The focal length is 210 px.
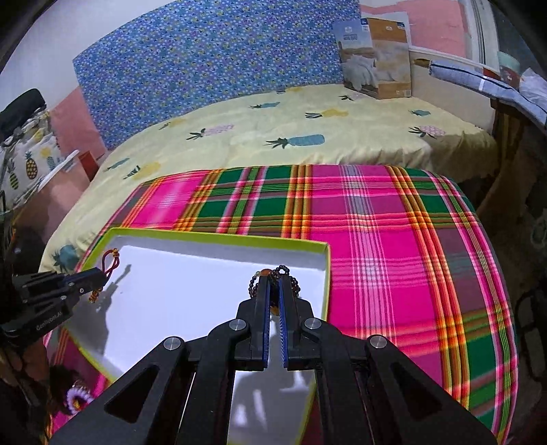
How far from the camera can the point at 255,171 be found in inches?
12.18

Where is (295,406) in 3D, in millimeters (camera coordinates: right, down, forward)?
(16, 118, 103)

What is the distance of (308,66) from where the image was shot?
1.05 metres

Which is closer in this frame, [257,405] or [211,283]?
[257,405]

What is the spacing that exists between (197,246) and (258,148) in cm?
43.4

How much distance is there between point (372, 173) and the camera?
26.2 centimetres

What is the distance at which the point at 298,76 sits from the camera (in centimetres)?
109.7

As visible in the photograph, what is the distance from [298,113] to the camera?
779 mm

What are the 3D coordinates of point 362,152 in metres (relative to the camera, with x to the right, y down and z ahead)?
(0.223, -0.191, 0.460)

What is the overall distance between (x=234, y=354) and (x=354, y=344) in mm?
45

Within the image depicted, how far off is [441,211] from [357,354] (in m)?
0.23

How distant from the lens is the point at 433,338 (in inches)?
4.37

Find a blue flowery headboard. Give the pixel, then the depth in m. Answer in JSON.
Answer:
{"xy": [204, 68], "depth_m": 0.945}

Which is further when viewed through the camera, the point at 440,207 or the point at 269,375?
the point at 440,207

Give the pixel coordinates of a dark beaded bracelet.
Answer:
(293, 285)

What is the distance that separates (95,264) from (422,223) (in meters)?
0.40

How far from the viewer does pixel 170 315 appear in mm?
164

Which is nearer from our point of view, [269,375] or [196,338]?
[269,375]

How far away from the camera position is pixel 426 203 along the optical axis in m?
0.20
